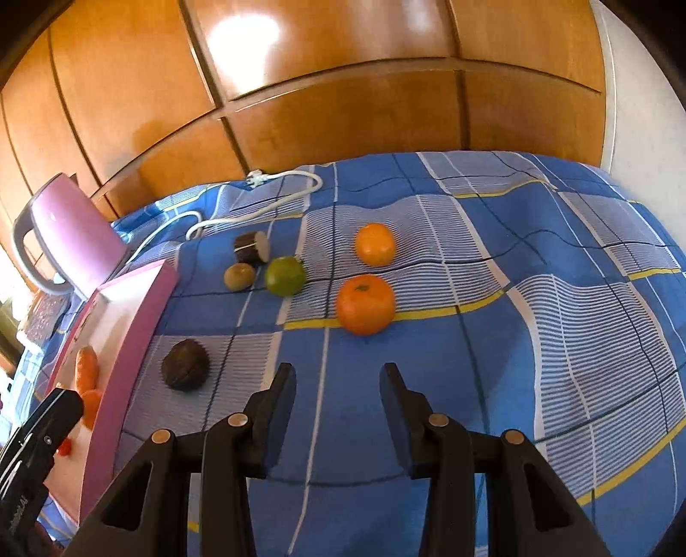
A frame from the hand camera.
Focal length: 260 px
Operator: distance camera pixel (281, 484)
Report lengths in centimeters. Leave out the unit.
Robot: 11.4
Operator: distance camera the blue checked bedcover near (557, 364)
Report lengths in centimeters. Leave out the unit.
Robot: 11.7
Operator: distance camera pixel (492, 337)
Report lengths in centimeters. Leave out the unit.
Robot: 14.0
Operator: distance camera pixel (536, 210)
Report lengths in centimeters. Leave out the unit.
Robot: 19.7
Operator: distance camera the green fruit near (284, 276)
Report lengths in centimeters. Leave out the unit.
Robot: 20.2
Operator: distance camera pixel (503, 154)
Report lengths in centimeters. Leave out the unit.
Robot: 31.6
